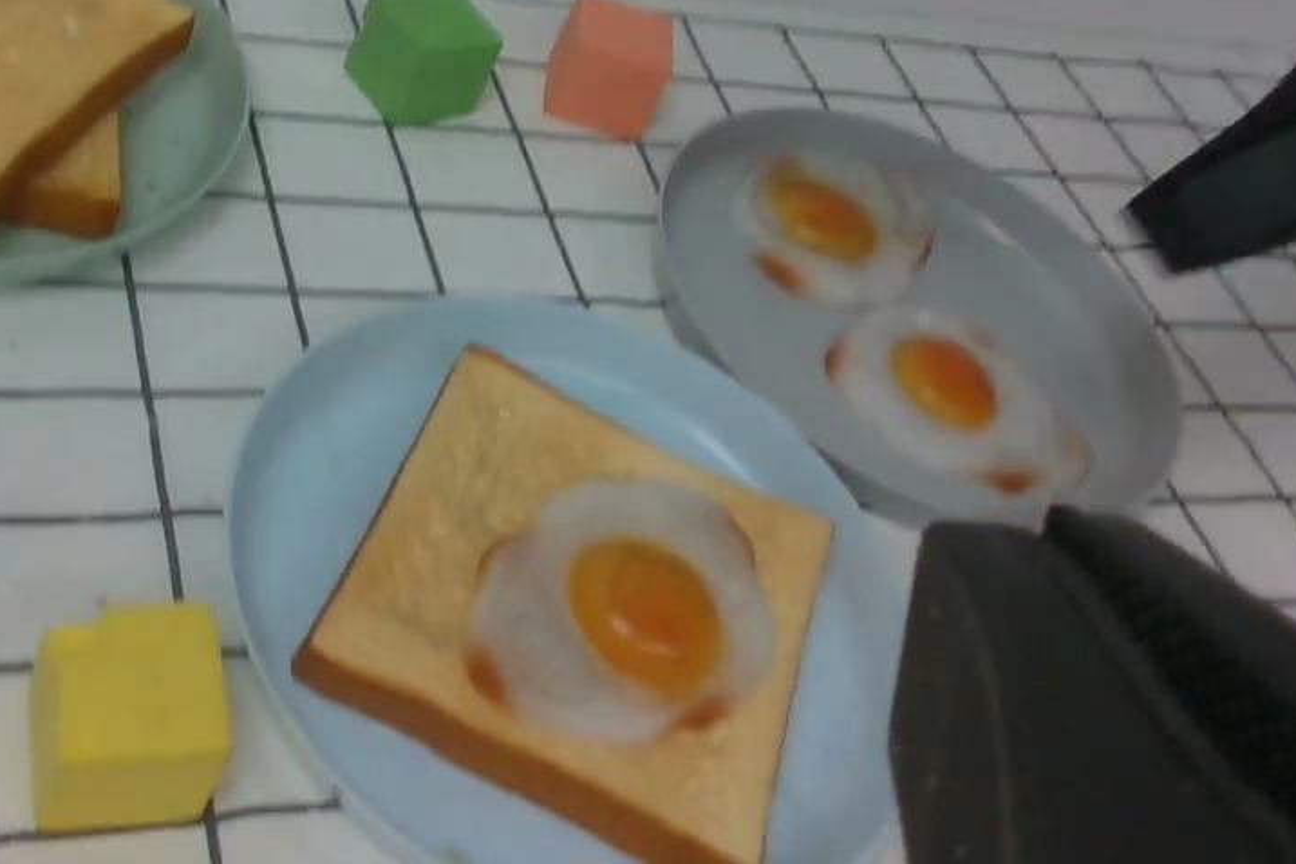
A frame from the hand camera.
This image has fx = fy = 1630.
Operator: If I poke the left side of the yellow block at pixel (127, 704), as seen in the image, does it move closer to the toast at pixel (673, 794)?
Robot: Yes.
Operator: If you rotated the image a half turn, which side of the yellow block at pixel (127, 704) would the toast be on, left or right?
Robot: Left.
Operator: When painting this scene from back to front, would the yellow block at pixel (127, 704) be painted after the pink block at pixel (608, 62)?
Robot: Yes.
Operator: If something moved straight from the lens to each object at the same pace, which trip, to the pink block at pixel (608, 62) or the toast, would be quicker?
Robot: The toast.
